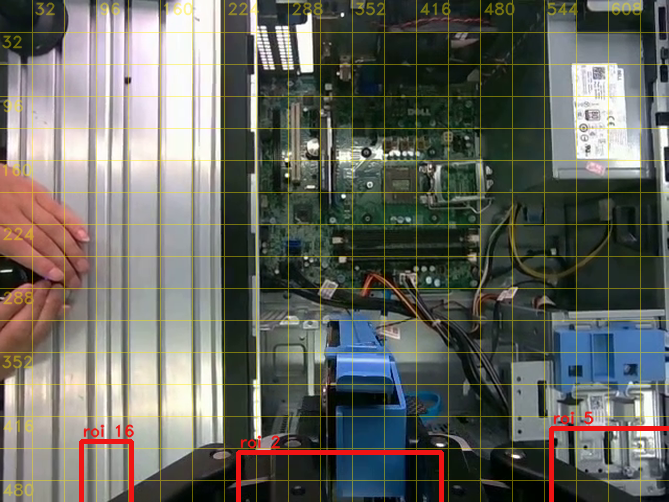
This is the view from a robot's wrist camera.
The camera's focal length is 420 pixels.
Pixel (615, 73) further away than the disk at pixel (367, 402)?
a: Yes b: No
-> a
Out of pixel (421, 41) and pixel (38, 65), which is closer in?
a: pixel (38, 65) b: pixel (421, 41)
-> b
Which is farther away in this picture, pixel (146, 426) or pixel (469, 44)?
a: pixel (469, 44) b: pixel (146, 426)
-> b
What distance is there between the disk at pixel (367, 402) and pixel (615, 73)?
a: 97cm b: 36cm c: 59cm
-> b
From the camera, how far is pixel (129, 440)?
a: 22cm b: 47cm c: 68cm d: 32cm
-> b
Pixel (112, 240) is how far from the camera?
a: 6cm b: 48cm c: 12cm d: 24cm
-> b
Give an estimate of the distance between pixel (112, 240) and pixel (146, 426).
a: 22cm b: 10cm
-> a
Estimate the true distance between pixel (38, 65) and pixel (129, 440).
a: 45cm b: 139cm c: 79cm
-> a
